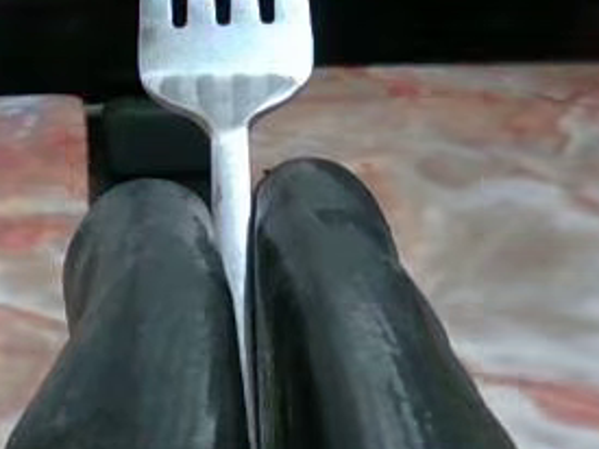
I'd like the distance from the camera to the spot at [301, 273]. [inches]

3

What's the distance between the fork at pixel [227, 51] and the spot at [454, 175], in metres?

0.48

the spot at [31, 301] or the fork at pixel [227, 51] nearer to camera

fork at pixel [227, 51]

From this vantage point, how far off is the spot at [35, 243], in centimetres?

48

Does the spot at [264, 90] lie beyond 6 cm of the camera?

Yes

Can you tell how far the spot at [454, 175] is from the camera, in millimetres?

583

